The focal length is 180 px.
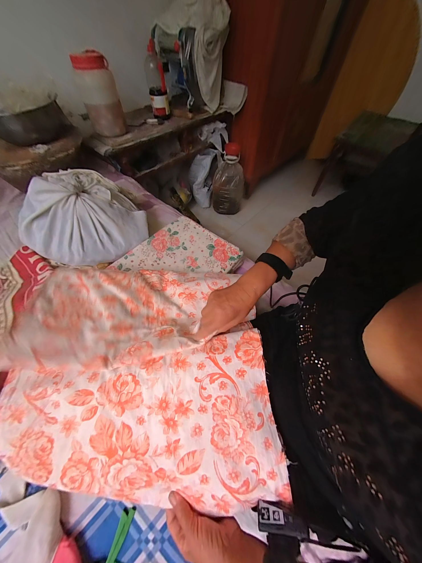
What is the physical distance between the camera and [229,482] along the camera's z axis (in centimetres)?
27.9

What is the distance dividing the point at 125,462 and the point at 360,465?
341mm

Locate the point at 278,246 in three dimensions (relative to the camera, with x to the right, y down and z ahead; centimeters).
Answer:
(14.4, -7.5, 38.3)

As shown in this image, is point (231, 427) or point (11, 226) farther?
point (11, 226)

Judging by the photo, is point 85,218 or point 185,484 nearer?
point 185,484

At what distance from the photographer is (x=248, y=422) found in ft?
0.999

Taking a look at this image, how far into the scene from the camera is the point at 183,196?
151.6cm

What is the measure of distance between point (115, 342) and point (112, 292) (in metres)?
0.122

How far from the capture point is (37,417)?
0.321 metres

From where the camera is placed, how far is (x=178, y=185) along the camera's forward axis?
60.38 inches

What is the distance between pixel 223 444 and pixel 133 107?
1.732 m

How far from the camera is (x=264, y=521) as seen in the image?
10.37 inches

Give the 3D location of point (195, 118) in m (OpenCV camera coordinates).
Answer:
(-0.101, -1.066, 1.167)

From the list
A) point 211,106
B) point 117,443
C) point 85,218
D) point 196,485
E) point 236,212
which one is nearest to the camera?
point 196,485

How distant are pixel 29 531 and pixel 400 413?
0.606 m

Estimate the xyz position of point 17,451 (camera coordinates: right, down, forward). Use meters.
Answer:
(-0.340, 0.298, 0.313)

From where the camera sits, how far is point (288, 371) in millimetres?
349

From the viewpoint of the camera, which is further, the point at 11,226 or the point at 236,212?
the point at 236,212

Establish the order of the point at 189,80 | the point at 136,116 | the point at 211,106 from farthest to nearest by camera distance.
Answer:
the point at 211,106 → the point at 136,116 → the point at 189,80

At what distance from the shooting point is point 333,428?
18.9 centimetres

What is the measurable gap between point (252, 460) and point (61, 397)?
0.351 m

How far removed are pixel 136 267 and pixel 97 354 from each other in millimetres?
292

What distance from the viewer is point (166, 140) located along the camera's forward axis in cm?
110.5
